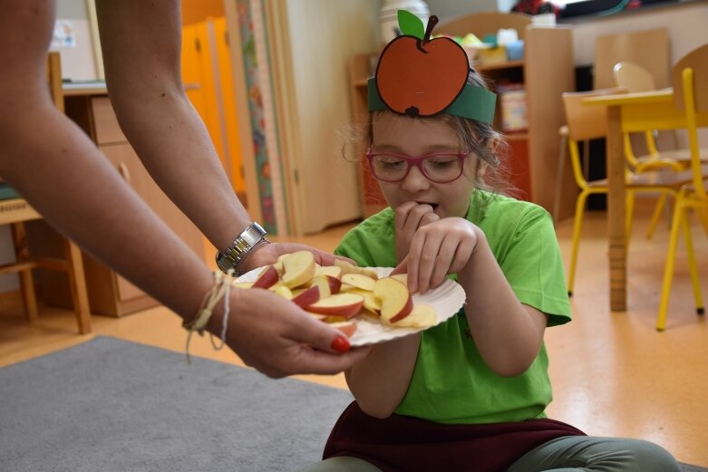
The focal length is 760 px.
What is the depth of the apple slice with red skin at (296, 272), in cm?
87.5
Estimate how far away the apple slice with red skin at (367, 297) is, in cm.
83.9
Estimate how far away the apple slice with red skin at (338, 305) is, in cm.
81.0
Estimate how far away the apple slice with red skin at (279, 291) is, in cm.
82.9
